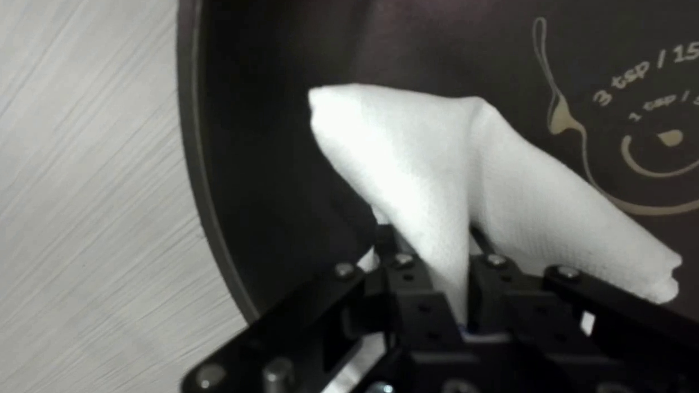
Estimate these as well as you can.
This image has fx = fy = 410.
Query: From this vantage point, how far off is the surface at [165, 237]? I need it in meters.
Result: Approximately 0.216 meters.
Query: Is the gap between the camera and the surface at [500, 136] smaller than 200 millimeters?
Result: Yes.
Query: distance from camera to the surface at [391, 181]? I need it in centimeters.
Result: I'd say 13.4 centimeters.
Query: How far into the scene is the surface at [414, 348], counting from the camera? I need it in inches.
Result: The depth is 3.4 inches.
